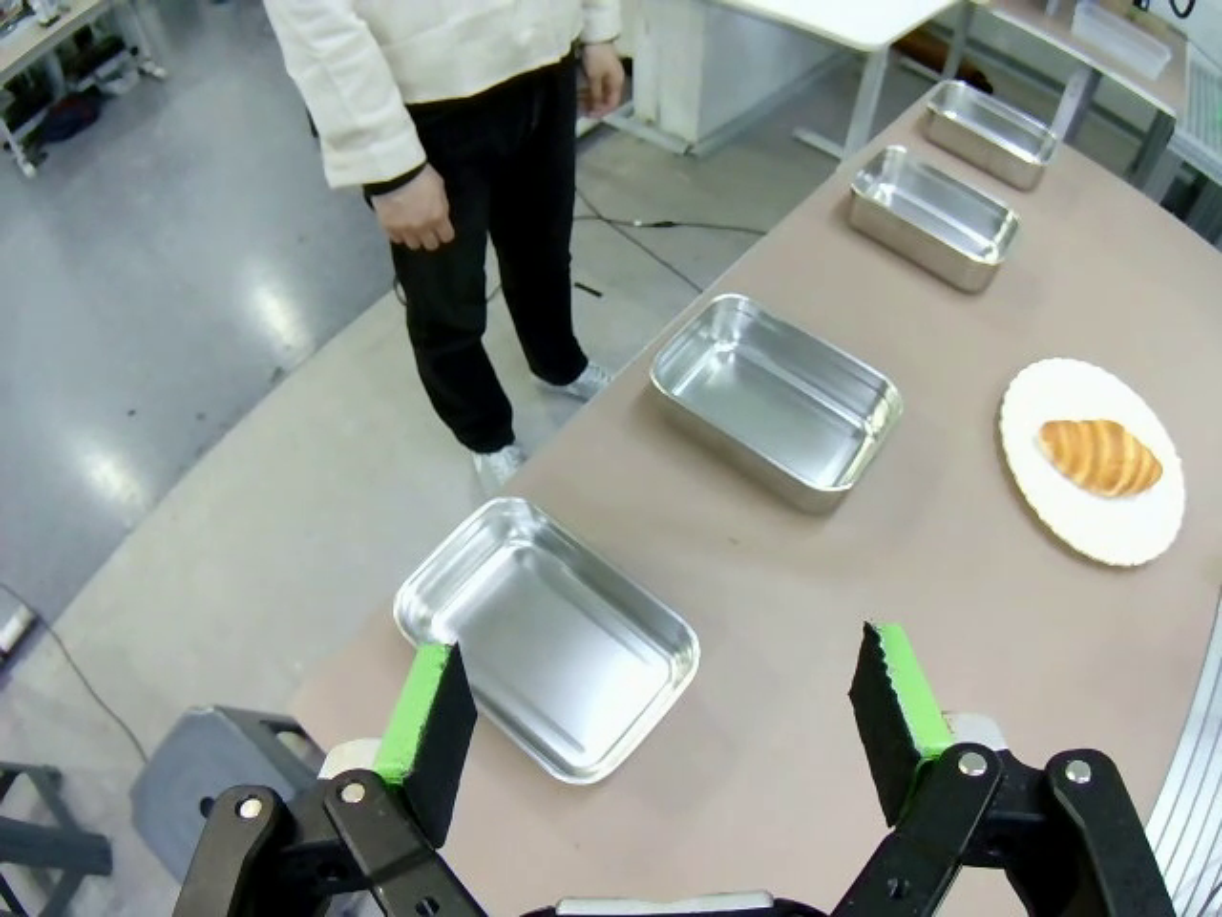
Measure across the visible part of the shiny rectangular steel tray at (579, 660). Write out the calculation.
Physical size: about 18.7 cm
Opposite edges: (445, 543), (652, 729)
Size in the image = sqrt((652 - 445)^2 + (729 - 543)^2) = 278 px
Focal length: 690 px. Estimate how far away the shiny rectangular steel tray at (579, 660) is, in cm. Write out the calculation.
Distance from the camera = focal length * physical size / size in the image = 690 * 18.7 / 278 = 46.4 cm
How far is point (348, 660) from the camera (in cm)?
47.7
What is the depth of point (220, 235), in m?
2.107
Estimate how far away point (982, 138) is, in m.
0.730
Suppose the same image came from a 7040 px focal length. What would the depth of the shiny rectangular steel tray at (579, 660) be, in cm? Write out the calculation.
Distance from the camera = focal length * physical size / size in the image = 7040 * 18.7 / 278 = 473.6 cm
